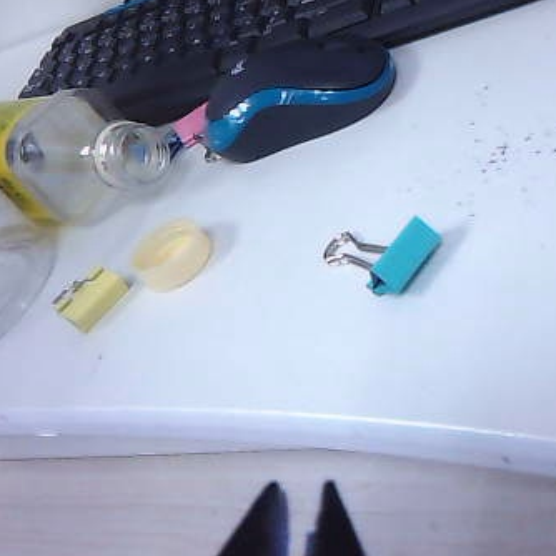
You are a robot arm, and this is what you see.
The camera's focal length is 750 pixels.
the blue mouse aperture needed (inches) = 1.9
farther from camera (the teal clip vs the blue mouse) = blue mouse
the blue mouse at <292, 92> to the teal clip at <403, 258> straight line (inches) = 4.9
